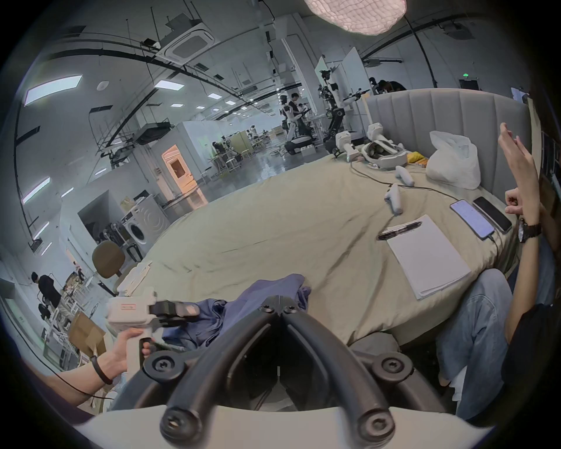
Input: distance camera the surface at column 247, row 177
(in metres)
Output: 3.917
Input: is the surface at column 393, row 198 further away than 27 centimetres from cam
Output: Yes
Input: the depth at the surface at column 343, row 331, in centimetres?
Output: 24.0
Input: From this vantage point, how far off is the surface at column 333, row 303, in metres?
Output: 0.294
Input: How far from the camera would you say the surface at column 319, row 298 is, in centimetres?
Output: 31.6
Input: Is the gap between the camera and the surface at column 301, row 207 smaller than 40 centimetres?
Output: No
